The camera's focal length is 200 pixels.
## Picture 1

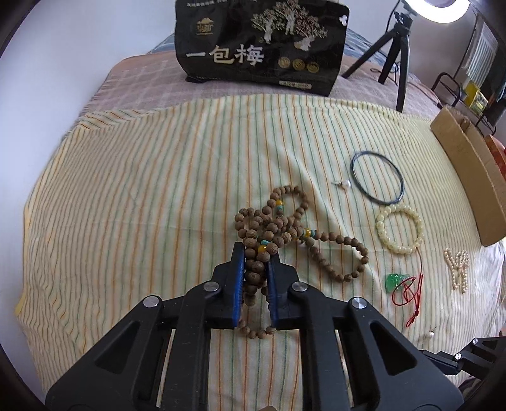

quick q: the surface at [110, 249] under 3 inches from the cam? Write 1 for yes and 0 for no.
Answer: 0
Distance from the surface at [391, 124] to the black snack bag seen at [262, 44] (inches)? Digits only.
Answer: 8.6
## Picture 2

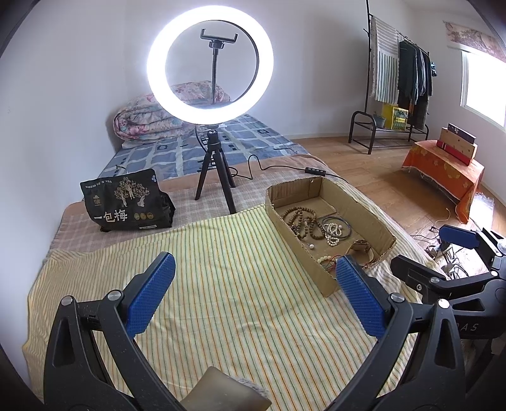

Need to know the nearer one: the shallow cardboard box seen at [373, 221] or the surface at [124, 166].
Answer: shallow cardboard box seen at [373, 221]
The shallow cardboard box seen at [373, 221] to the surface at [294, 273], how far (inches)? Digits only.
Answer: 7.6
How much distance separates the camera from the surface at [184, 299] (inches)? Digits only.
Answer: 11.0
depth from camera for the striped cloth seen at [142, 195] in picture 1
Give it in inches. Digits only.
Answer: 6.1
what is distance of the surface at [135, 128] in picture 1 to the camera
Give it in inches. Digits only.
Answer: 7.7
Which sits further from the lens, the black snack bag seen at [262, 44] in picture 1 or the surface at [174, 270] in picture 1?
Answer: black snack bag seen at [262, 44] in picture 1
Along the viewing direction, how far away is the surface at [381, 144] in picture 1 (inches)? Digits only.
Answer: 7.9
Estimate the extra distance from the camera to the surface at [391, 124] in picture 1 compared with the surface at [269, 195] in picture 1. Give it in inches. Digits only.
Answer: 2.9
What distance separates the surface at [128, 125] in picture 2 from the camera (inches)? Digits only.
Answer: 36.4
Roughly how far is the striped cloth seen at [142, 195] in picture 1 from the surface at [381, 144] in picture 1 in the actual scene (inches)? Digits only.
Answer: 10.7
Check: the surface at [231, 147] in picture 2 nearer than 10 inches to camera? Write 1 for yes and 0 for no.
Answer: 0
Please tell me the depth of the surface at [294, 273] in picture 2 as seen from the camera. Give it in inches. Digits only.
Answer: 12.6
